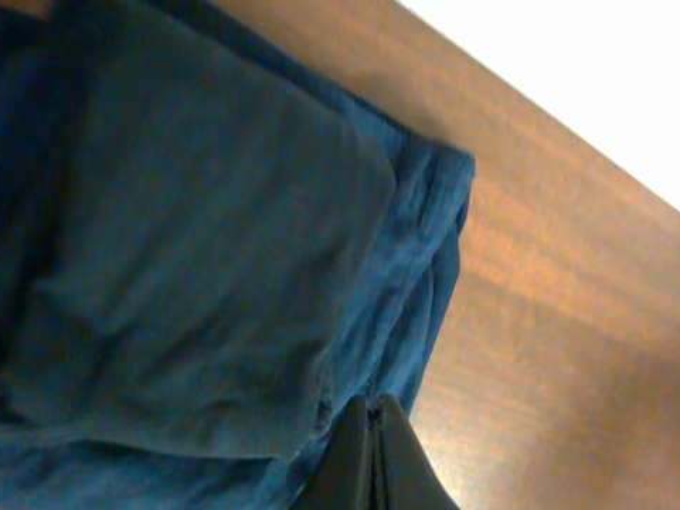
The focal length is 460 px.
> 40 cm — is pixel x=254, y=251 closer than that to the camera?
yes
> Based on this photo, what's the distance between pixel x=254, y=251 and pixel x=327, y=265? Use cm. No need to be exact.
3
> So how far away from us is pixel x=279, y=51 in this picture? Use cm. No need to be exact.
25
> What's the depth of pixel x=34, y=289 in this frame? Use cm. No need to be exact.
18
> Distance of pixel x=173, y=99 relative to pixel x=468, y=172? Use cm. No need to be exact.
17
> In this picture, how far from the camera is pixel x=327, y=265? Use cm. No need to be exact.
22
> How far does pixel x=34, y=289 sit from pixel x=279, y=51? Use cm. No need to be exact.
17
